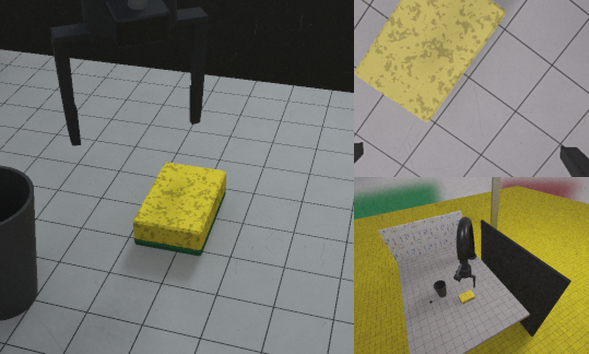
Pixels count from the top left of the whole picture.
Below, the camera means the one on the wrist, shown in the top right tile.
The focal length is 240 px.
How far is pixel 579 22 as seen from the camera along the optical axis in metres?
0.183

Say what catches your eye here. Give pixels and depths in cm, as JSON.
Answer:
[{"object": "sponge", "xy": [429, 40], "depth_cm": 16.2}]

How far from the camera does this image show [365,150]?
0.697 feet

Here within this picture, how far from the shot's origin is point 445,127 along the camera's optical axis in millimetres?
206

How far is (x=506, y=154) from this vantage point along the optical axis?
210mm

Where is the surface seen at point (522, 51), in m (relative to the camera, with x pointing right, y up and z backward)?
(0.040, 0.029, -0.189)

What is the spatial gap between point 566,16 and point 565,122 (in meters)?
0.085

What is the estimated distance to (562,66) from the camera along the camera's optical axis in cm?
19.1

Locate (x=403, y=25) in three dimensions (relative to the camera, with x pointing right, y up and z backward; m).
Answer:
(-0.045, 0.042, -0.160)

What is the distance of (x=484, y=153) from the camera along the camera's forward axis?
8.29 inches

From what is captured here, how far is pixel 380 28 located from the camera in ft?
0.617

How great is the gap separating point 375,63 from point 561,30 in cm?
13.9

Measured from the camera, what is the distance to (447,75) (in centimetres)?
16.7
